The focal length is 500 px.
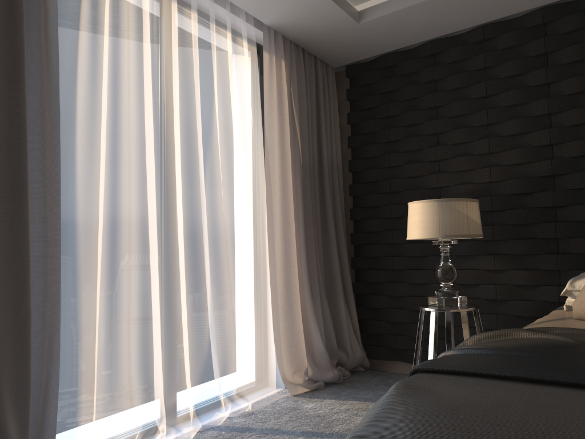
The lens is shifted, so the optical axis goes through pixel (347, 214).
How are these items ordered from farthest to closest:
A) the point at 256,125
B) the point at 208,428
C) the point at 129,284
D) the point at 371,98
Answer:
the point at 371,98 → the point at 256,125 → the point at 208,428 → the point at 129,284

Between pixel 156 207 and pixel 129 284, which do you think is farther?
pixel 156 207

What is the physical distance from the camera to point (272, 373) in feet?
11.0

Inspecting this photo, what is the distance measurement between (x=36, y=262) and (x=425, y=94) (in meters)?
2.79

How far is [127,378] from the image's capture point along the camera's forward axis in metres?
2.33

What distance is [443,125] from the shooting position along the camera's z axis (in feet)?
12.0

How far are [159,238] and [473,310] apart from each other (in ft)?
5.89

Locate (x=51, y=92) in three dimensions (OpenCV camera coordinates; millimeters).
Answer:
(-1198, -492, 2035)

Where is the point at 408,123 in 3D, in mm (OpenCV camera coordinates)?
(463, -688, 3811)

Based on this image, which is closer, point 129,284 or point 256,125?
point 129,284

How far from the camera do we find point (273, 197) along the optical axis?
3.39 metres

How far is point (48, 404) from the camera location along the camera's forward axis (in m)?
1.90

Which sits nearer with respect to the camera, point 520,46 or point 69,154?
point 69,154

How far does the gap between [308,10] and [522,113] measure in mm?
1554

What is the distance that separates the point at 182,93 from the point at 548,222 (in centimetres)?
235

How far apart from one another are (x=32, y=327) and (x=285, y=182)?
1893 millimetres

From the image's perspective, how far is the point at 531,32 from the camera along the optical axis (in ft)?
10.9

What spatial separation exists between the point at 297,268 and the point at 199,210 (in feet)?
3.27

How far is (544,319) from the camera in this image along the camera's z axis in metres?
2.52

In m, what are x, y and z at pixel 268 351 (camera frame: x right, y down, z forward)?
(-0.52, 0.90, 3.32)

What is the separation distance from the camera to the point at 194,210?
2.76 meters

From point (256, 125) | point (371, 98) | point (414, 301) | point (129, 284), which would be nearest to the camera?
point (129, 284)

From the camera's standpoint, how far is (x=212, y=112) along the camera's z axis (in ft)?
9.59
